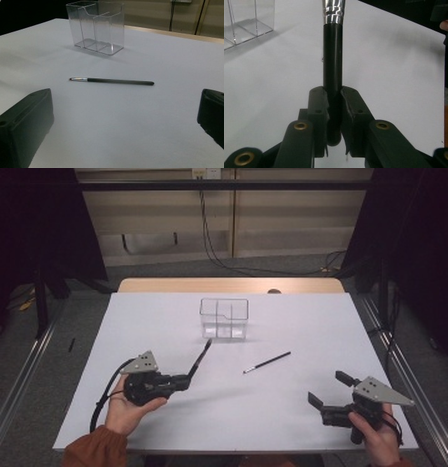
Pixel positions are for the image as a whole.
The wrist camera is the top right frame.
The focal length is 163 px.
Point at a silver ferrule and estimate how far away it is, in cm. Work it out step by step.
Location: (333, 8)
Edge pixels: (323, 12), (343, 12)
Size in pixels = 343 − 323 = 20 px
Physical size ≈ 1.1 cm
Depth = focal length × physical size / size in pixels = 163 × 1.1 / 20 = 9.0 cm
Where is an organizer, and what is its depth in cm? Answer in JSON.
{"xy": [225, 25], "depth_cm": 21.2}
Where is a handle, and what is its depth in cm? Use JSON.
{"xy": [333, 56], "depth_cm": 8.6}
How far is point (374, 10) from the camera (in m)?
0.492
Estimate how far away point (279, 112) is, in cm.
18.1
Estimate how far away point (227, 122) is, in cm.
16.1
